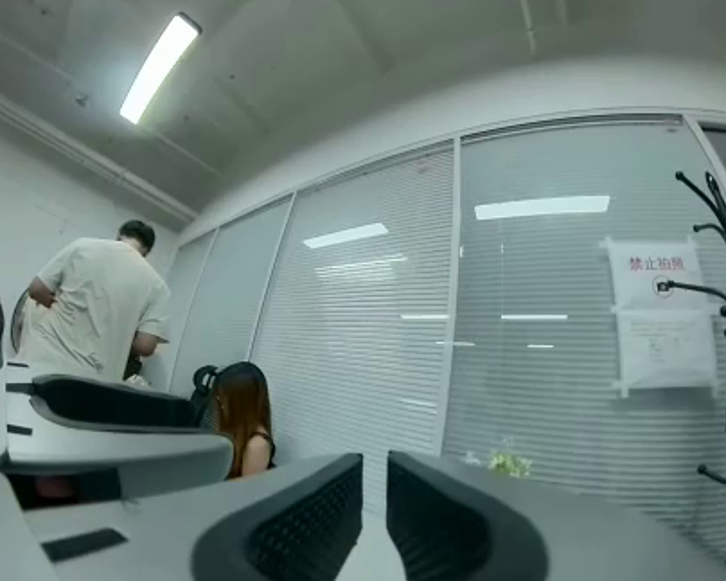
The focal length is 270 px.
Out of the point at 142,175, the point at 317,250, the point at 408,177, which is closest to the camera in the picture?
the point at 408,177

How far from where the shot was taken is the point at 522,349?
73.1cm

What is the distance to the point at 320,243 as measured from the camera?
1427 millimetres

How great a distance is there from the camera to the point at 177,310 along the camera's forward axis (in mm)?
2227

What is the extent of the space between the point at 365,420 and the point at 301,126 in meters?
2.387

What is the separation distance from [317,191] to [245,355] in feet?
3.516

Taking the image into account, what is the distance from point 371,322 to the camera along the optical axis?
106.1 centimetres

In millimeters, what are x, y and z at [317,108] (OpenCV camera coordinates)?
(-416, -1633, 2202)

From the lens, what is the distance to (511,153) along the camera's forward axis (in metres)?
1.011

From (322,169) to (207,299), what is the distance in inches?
50.30

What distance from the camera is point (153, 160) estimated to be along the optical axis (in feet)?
8.893

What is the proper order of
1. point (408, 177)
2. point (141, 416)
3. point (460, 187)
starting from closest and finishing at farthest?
point (141, 416) < point (460, 187) < point (408, 177)

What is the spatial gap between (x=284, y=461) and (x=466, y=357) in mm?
893

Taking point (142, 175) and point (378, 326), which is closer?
point (378, 326)

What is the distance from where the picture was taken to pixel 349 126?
174.7 cm

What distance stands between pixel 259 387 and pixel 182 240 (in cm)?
272.4

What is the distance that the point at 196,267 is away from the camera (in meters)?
2.301

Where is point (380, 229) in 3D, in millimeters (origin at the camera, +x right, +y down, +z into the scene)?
(77, -282, 1231)

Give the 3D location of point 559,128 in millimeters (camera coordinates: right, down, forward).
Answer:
(837, -724, 927)

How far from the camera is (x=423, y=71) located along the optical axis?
1.597 meters

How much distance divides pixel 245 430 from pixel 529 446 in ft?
3.226

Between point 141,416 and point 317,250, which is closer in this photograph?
point 141,416

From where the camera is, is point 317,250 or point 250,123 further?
point 250,123
